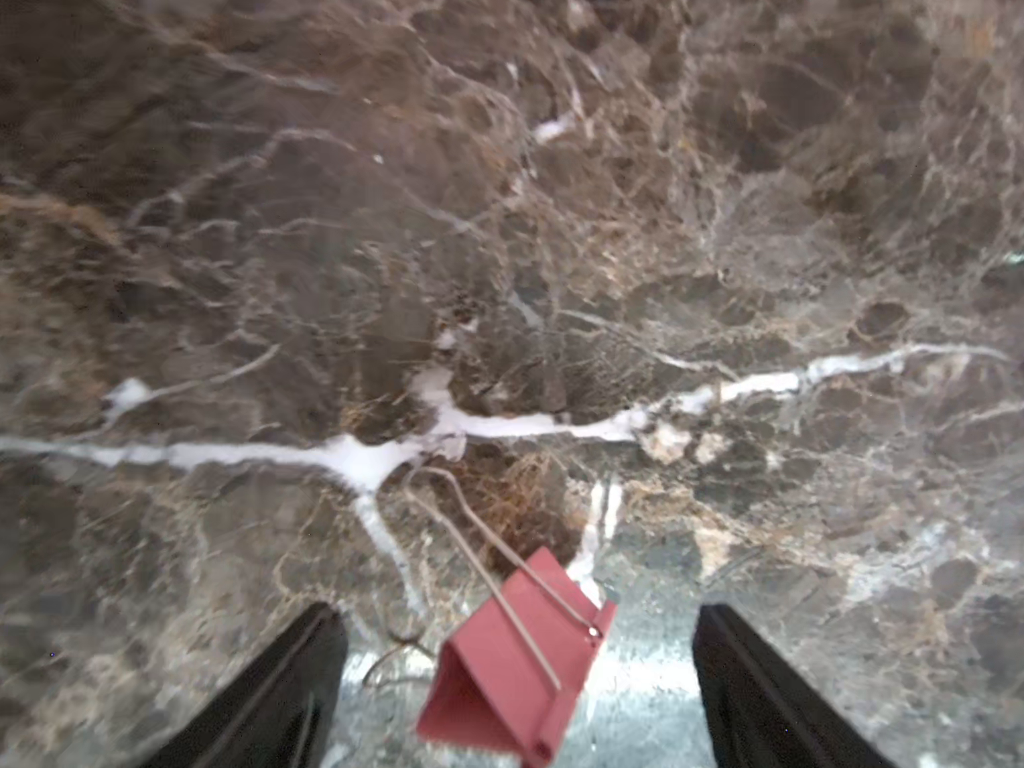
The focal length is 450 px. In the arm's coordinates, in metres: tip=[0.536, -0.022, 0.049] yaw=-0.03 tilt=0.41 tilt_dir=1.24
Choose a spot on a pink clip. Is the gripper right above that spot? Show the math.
Pink clip: at (510, 673)
Going straight down, the gripper lands at: (517, 619)
Offset right in the picture ≈ -0.003 m
Offset up in the picture ≈ -0.006 m
Picture right, in the arm's axes = (cos(yaw), sin(yaw)) = (cos(-0.03), sin(-0.03)) = (1.000, -0.030)
Picture up, in the arm's axes = (-sin(yaw), cos(yaw)) = (0.030, 1.000)
Move = offset right · picture right + offset up · picture up = -0.003 · (1.000, -0.030) + (-0.006) · (0.030, 1.000) = (-0.003, -0.006) m
Goal = tip + move = (0.536, -0.022) + (-0.003, -0.006) = (0.533, -0.028) m
Distance to move = √((-0.003)² + (-0.006)²) = 0.007 m
Lined up (within 0.02 m)? 0.007 < 0.02, so yes
